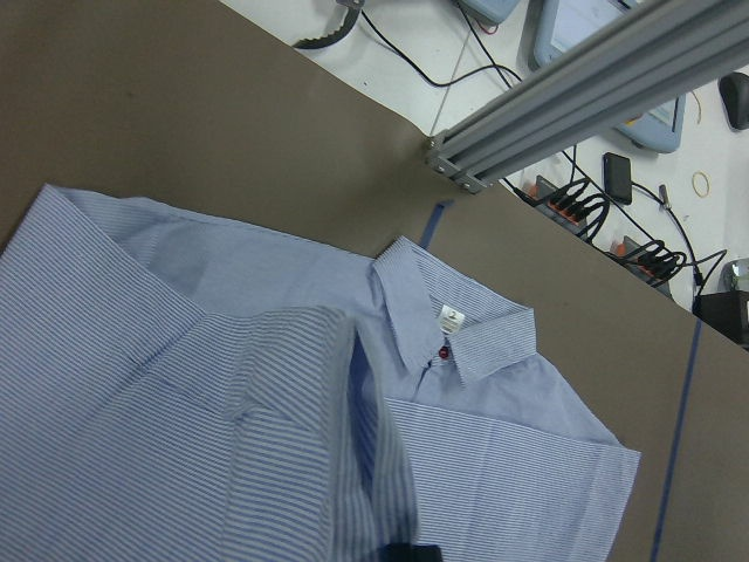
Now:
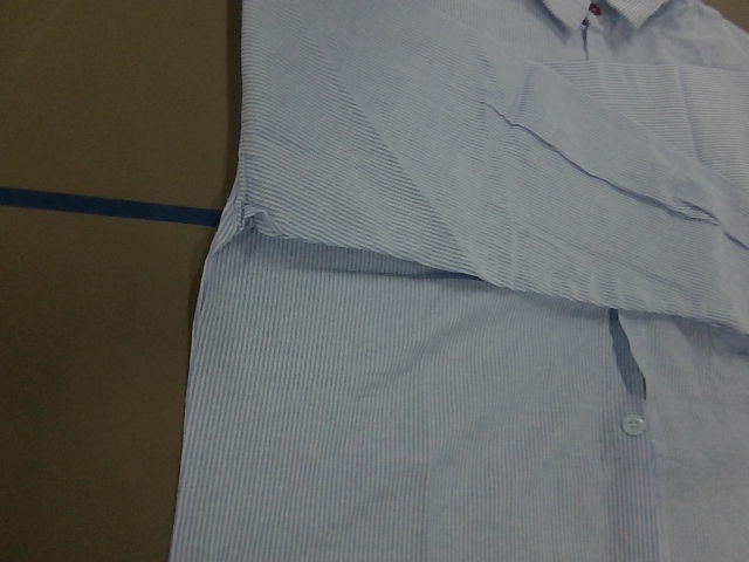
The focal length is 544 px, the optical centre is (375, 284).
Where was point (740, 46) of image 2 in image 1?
[562, 410]
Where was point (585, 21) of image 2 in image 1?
[429, 363]
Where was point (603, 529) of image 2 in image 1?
out of view
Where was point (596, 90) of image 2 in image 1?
[407, 430]
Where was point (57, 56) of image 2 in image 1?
out of view
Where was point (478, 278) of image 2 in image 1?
out of view
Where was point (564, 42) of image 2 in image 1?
[401, 378]
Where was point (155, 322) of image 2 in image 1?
out of view
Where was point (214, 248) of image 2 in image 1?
out of view
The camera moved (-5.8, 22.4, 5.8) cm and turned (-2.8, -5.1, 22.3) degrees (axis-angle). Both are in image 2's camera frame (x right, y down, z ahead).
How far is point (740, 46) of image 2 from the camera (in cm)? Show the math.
In image 1: (562, 410)
Lens distortion: small
Without the rotation = (562, 410) rotated by (2.8, 5.1, -22.3) degrees = (646, 295)
Disparity in y = 295 − 46 = 249 px
Pixels from centre = 295 − 284 = 11 px
Depth = (focal length × move down − pixels from centre × move ahead) ÷ disparity = (544 × 22.4 − 11 × 5.8) ÷ 249 = (12185.6 − 63.8) ÷ 249 = 12121.8 ÷ 249 = 48.7 cm
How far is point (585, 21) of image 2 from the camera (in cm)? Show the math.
In image 1: (429, 363)
Lens distortion: small
Without the rotation = (429, 363) rotated by (2.8, 5.1, -22.3) degrees = (498, 302)
Disparity in y = 302 − 21 = 281 px
Pixels from centre = 302 − 284 = 18 px
Depth = (focal length × move down − pixels from centre × move ahead) ÷ disparity = (544 × 22.4 − 18 × 5.8) ÷ 281 = (12185.6 − 104.4) ÷ 281 = 12081.2 ÷ 281 = 43.0 cm
